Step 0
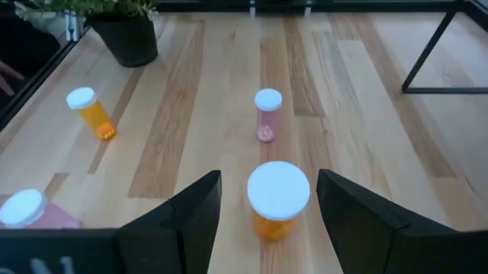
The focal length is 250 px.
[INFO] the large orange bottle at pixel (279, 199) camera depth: 6.8 inches
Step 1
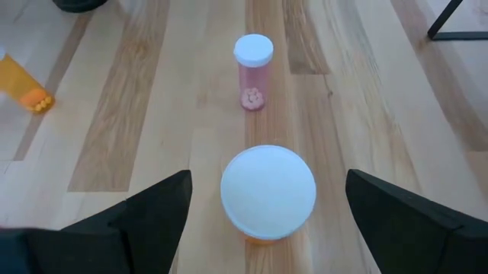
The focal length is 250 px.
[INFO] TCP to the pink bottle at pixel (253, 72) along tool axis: 3.3 inches
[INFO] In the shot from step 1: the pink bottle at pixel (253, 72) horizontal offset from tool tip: Left 0.2 inches
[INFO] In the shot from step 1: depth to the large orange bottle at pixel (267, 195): 4.5 inches
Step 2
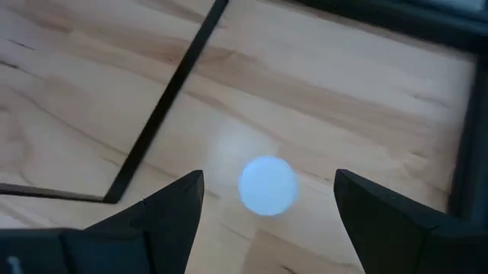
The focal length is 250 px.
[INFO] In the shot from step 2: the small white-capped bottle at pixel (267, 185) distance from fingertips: 0.1 inches
